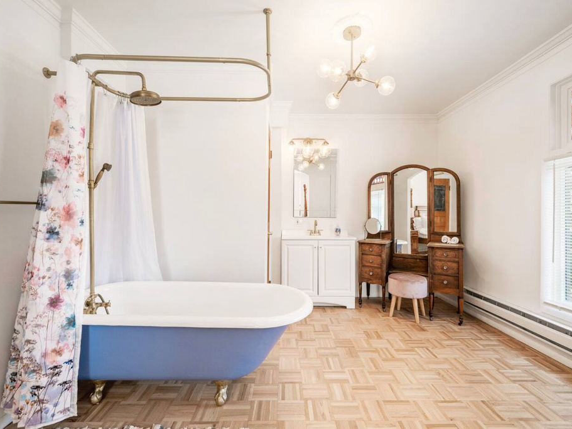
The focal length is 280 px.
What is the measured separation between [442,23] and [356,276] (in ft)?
9.72

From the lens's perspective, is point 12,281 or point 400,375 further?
point 400,375

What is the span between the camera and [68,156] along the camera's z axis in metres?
1.57

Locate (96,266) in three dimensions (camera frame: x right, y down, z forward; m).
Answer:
(-1.40, 0.38, 2.12)

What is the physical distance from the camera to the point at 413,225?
3575 millimetres

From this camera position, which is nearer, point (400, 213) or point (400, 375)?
point (400, 375)

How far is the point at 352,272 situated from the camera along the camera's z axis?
3.52 meters

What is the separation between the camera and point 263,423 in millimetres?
1590

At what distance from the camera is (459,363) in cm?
217

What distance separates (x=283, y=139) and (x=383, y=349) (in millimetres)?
2841

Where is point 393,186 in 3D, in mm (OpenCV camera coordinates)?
(1465, -382, 3743)

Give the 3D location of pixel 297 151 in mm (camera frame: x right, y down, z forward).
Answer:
(177, -891, 3975)

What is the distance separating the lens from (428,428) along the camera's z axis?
1.52 meters

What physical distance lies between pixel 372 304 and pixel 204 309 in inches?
92.3

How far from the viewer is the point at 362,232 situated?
398cm

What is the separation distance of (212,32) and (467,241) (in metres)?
3.50

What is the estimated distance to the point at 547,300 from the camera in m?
2.29

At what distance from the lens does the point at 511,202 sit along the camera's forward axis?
2.69m

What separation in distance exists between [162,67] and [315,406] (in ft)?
9.62

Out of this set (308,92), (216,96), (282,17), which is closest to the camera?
(282,17)

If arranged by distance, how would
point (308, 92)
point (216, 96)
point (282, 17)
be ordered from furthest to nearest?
point (308, 92), point (216, 96), point (282, 17)

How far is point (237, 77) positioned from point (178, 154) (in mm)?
878

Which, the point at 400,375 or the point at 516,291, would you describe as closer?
the point at 400,375
